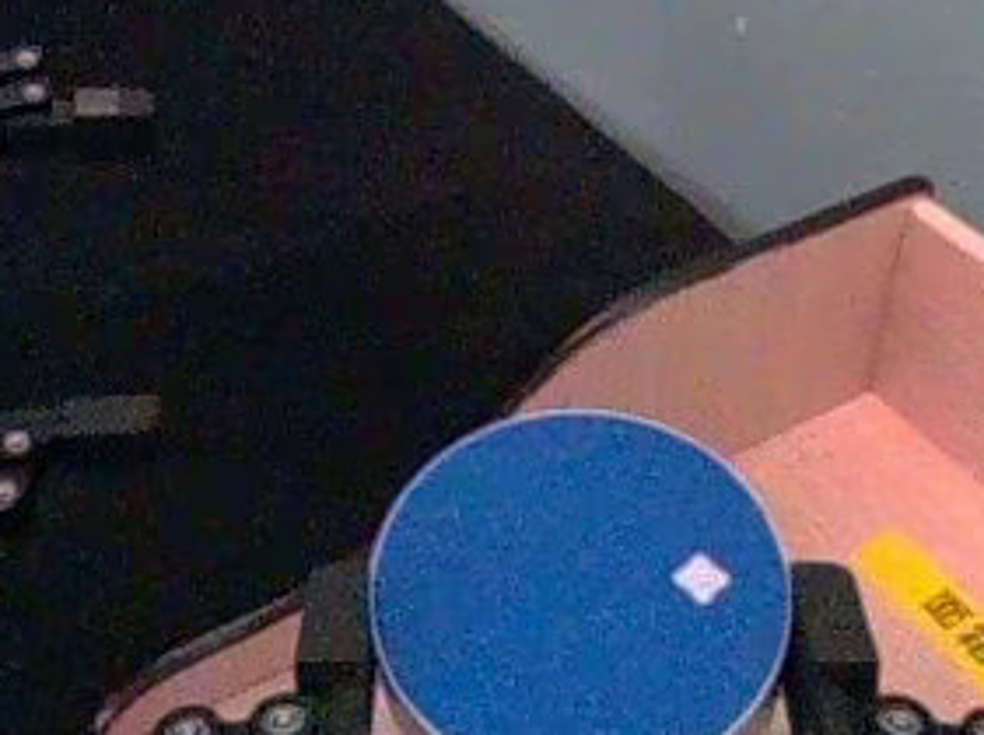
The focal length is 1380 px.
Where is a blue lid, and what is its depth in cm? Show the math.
Position in the image: (569, 596)
Endpoints: (369, 602), (789, 602)
Size in the image = 789 - 369 = 420 px
Actual size: about 4.7 cm
Depth = focal length * actual size / size in the image = 1380 * 4.7 / 420 = 15.4 cm
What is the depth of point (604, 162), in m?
0.537
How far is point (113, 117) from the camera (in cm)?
30.8
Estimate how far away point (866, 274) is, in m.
0.290
